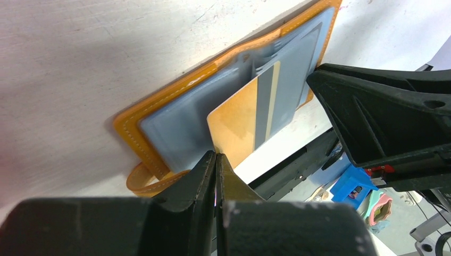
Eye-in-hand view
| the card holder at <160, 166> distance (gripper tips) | 3.5 centimeters |
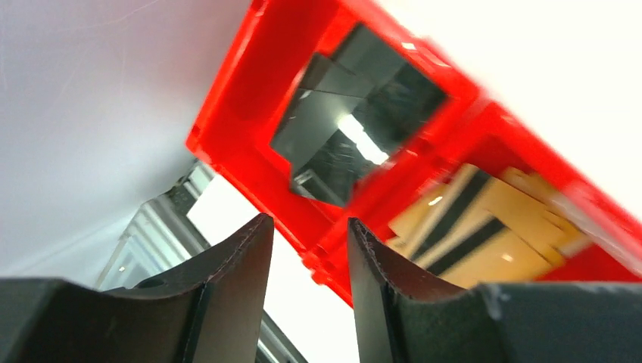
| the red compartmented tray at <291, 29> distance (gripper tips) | 12.6 centimeters |
